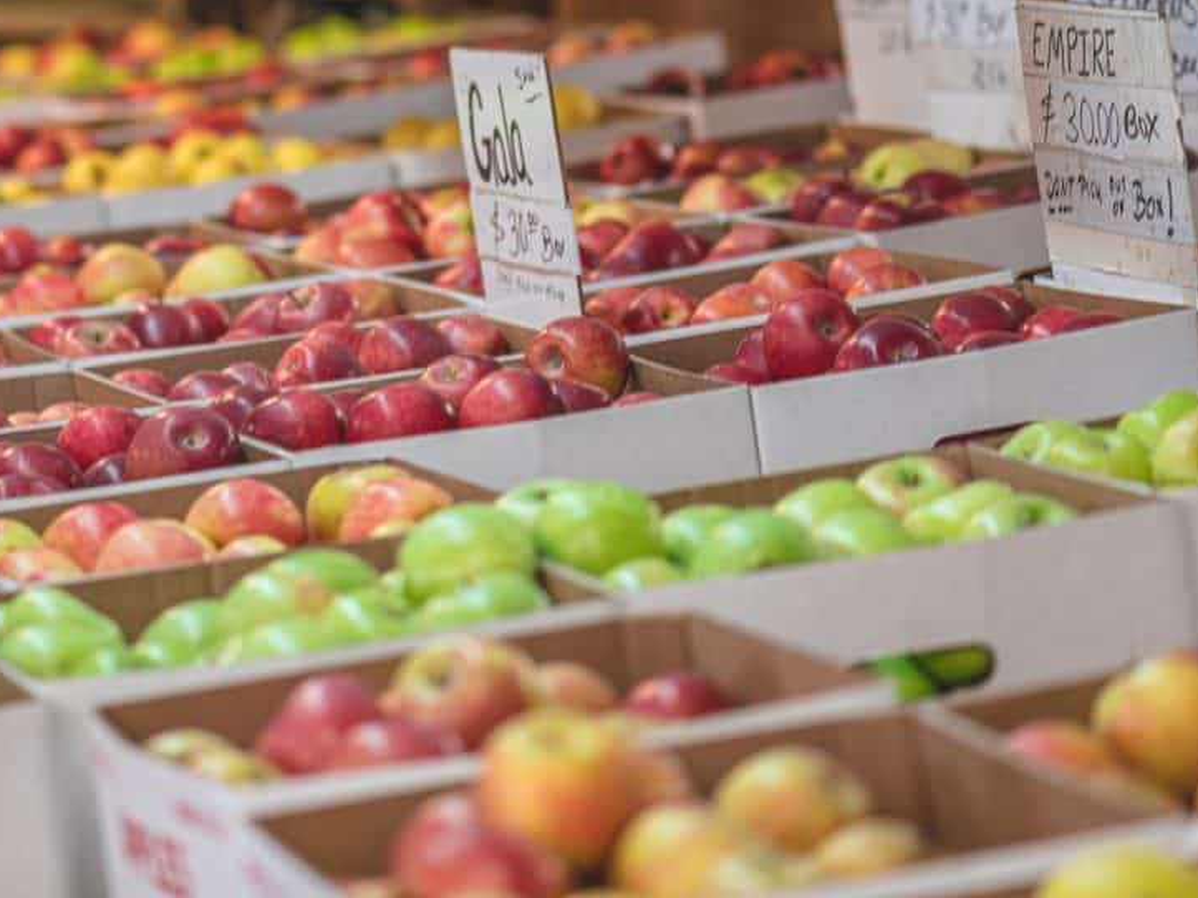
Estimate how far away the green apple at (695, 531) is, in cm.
241.2
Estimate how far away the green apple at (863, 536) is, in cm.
235.7
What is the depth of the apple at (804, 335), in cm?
325.6
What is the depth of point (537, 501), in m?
2.47
